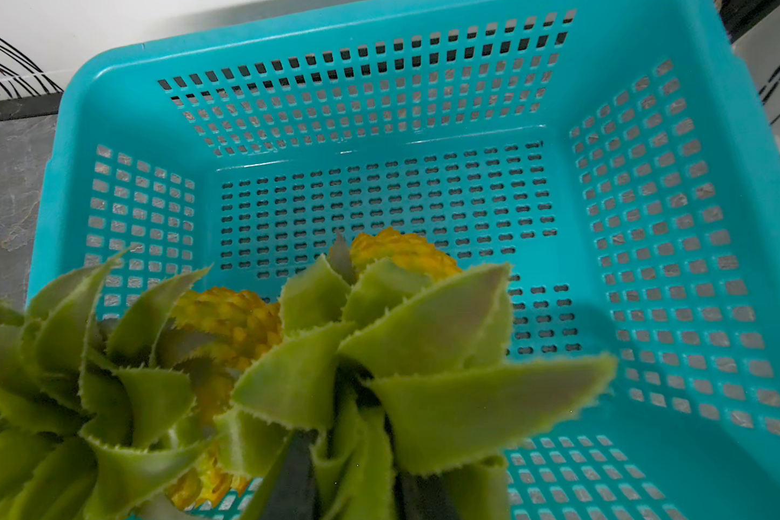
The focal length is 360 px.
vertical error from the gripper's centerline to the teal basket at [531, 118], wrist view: 1.1 inches up
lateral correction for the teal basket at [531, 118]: right
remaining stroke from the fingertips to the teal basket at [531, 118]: 8.2 inches
